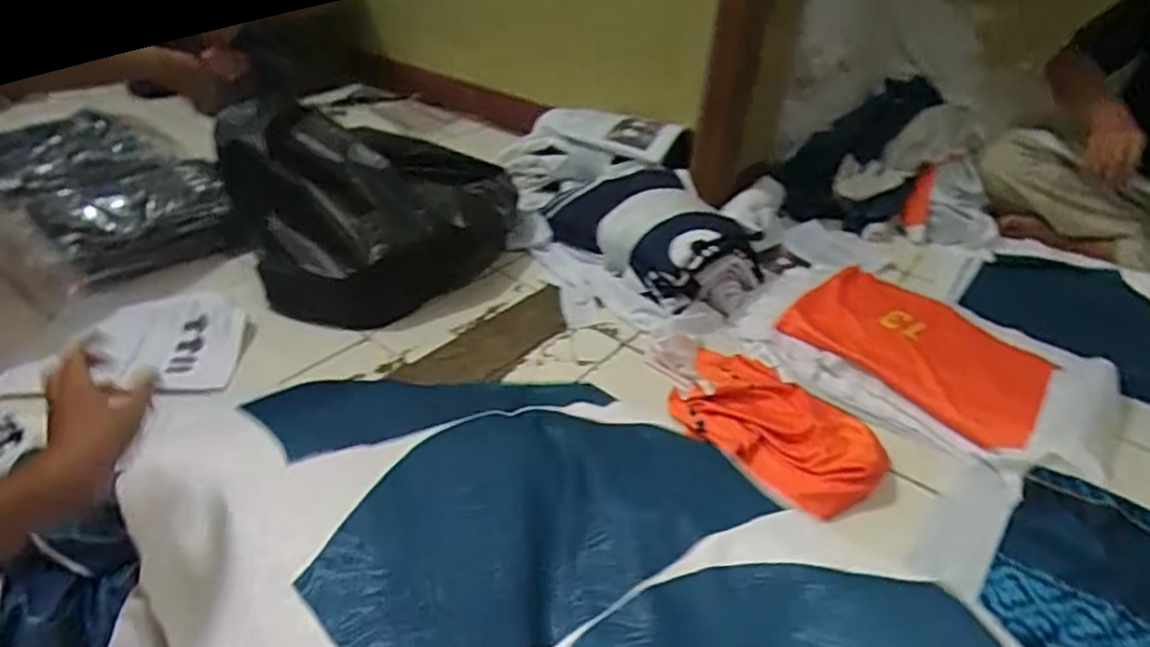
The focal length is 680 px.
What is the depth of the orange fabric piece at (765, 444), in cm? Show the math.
Edges: (692, 364), (880, 483)
True size ≈ 32.0 cm
Apparent size = √((880 - 692)² + (483 - 364)²) = 222 px
Depth = focal length × true size / apparent size = 680 × 32.0 / 222 = 98.0 cm
